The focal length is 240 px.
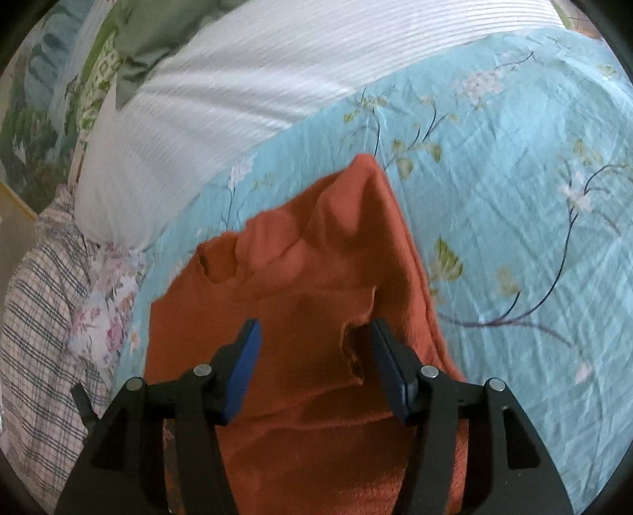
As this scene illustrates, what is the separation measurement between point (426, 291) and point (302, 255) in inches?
5.13

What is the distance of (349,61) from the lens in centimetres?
29.1

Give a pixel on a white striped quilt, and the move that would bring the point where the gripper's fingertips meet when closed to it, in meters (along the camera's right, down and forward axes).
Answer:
(237,99), offset (-0.130, -0.315, 0.208)

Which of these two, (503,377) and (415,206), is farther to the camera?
(415,206)

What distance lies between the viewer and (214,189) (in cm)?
44.4

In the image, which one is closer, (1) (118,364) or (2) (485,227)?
(2) (485,227)

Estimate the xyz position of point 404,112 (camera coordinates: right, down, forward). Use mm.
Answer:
(106, -171, 227)

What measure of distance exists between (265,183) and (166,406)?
1.116 feet

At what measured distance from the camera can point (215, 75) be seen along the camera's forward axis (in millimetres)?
297

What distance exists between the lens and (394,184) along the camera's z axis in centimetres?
19.5

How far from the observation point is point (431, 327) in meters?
0.120

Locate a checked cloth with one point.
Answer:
(35,317)

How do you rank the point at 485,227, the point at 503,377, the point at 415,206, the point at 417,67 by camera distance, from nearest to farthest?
the point at 503,377 → the point at 485,227 → the point at 415,206 → the point at 417,67

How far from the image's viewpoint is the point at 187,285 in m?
0.366

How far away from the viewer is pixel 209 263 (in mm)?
333

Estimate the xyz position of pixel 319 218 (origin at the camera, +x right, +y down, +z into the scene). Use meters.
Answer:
(0.007, -0.040, 0.222)

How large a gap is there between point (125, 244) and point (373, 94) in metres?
0.789

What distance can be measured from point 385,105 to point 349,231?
19.3cm

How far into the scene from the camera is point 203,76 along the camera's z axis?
0.963 ft
